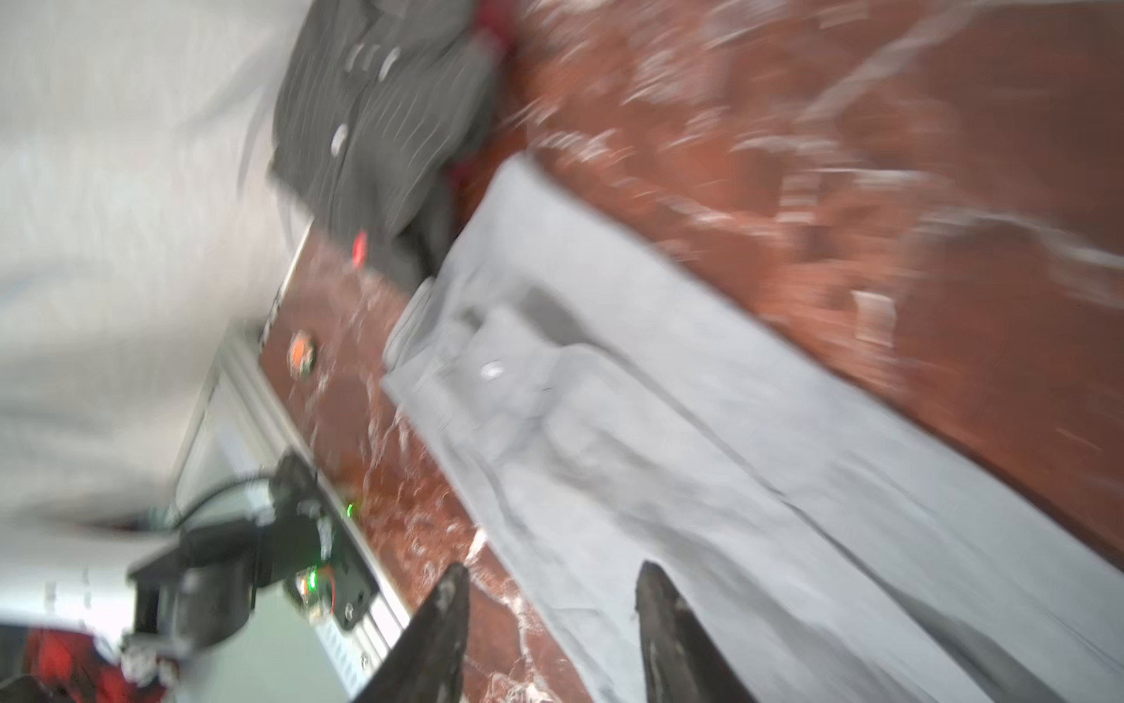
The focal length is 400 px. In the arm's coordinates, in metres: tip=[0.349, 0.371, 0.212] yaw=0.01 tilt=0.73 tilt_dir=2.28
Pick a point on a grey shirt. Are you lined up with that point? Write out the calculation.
Grey shirt: at (670, 396)
Spot straight below the gripper: (687, 453)
Offset right in the picture ≈ -0.012 m
Offset up in the picture ≈ 0.034 m
Picture right, in the arm's axes = (cos(yaw), sin(yaw)) = (cos(0.01), sin(0.01)) = (1.000, 0.010)
Picture up, in the arm's axes = (-sin(yaw), cos(yaw)) = (-0.010, 1.000)
Move = offset right × picture right + offset up × picture up = -0.012 × (1.000, 0.010) + 0.034 × (-0.010, 1.000) = (-0.012, 0.034) m
Target = tip + move = (0.349, 0.371) + (-0.012, 0.034) = (0.337, 0.405) m
Length of the move = √((-0.012)² + 0.034²) = 0.036 m
Lined up (within 0.02 m)? 0.036 ≥ 0.02, so no
